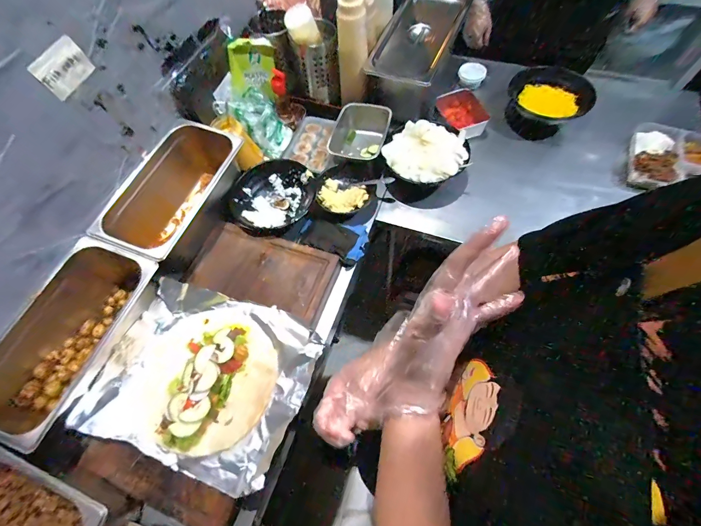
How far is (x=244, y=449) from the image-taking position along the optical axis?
1.690ft

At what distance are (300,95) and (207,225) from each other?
428mm

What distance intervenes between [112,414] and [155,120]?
22.36 inches

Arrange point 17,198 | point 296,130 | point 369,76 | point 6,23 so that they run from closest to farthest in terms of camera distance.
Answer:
point 6,23, point 17,198, point 369,76, point 296,130

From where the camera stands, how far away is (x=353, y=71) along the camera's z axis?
2.513ft

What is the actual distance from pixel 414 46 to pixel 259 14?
0.416m

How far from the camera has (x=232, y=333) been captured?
592mm

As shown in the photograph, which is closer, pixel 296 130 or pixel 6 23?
pixel 6 23

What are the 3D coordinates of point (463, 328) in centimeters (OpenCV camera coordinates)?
(11.2, 6.5, 31.2)

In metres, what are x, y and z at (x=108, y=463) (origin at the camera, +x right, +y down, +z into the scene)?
(-0.392, 0.325, 0.510)

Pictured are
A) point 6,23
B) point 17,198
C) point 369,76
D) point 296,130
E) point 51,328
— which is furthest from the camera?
point 296,130

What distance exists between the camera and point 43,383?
56.1 cm

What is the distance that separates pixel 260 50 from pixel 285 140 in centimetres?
20.5

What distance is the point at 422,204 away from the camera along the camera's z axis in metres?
0.743

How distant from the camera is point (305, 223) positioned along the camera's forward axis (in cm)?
70.8

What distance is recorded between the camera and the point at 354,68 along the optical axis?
0.760 meters

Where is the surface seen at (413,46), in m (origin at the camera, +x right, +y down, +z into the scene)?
(0.166, -0.571, 0.830)

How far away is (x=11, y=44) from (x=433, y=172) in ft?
2.340

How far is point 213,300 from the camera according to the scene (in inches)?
24.94

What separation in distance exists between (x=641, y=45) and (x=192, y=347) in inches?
64.29

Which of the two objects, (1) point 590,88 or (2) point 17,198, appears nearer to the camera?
(2) point 17,198

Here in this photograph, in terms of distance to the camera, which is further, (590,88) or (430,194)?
(590,88)

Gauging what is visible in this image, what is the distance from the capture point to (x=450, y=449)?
0.976 ft
